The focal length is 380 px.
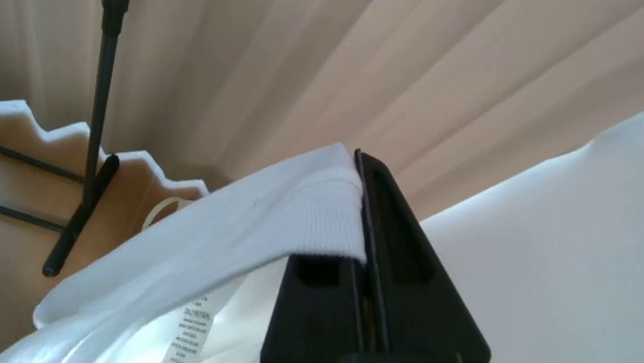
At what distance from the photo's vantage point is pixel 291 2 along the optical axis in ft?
2.637

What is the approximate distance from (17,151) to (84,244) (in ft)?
1.144

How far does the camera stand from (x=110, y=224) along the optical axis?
1179 millimetres

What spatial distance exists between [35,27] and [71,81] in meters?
0.229

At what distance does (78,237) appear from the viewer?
111.6 centimetres

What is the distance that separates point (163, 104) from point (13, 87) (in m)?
0.446

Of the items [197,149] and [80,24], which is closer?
[80,24]

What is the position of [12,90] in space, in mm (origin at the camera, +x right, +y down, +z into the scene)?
(-957, -283, 1151)

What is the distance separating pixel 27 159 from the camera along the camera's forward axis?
1.126 m

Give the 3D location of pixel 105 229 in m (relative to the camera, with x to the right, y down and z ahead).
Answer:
(-0.672, 0.148, 1.167)

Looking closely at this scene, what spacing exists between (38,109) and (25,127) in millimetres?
88

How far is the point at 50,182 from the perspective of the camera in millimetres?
1140

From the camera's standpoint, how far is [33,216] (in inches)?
42.56

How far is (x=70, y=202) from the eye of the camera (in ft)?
3.769

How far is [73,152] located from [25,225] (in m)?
0.265

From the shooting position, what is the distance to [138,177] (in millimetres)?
1284

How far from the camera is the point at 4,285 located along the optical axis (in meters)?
0.990

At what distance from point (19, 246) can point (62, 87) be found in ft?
1.537

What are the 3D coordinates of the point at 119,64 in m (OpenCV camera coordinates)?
(-0.526, -0.304, 0.975)
